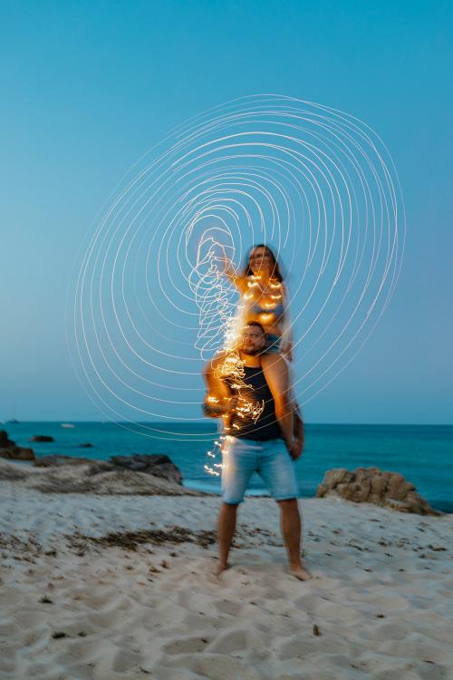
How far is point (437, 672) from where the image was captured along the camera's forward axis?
3104mm

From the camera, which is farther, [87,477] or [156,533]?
[87,477]

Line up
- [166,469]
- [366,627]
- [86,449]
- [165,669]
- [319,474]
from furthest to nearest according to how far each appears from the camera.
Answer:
[86,449], [319,474], [166,469], [366,627], [165,669]

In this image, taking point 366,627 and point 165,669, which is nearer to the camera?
point 165,669

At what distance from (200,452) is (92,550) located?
1736 inches

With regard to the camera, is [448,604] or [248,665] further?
[448,604]

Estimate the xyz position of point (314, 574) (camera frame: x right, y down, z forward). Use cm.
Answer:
(70, 185, 487)

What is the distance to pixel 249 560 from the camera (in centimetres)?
532

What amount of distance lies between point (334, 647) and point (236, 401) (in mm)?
1914

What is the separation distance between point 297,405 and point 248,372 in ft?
1.56

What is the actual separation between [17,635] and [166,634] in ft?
2.71

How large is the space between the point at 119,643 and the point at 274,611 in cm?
109

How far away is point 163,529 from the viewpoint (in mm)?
6805

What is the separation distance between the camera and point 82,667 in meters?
3.07

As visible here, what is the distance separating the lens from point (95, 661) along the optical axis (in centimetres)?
315

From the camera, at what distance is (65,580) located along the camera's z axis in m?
4.55

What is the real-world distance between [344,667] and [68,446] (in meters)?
56.5

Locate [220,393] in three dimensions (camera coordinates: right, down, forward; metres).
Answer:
(-0.05, 0.42, 4.86)

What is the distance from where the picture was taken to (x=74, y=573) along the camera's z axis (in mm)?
4777

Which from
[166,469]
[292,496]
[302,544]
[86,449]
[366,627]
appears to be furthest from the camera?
[86,449]

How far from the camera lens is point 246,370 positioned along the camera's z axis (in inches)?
191

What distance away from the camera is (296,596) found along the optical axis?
4.32m

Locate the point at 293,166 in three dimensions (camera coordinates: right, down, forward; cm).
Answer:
(69, -176, 627)
